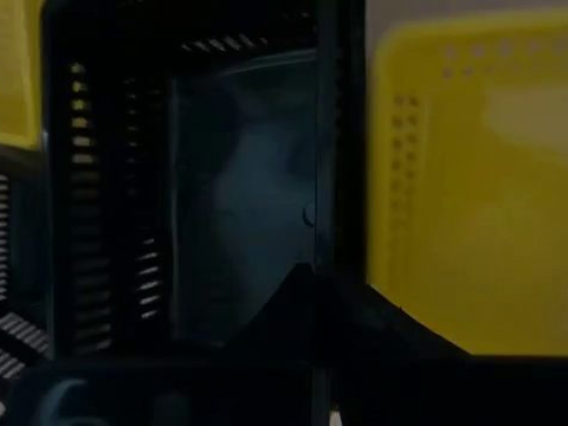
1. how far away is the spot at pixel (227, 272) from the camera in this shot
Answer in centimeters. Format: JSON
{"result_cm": 17.7}
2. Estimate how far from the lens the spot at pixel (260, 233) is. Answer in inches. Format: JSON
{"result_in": 6.7}
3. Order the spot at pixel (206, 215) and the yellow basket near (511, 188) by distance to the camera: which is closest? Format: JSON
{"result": "yellow basket near (511, 188)"}
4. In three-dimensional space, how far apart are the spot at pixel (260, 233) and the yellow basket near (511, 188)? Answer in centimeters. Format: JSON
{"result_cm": 10.7}
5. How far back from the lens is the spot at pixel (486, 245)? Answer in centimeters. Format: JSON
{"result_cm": 16.4}
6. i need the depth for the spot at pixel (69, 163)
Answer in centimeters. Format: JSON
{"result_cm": 15.0}
